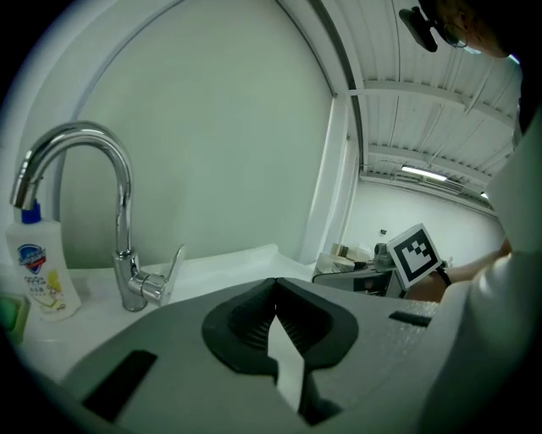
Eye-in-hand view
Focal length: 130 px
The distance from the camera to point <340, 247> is 21 centimetres.
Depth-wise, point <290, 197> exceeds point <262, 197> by 24 centimetres.
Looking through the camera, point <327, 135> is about 126 centimetres away.
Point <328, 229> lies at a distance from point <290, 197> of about 73 centimetres.
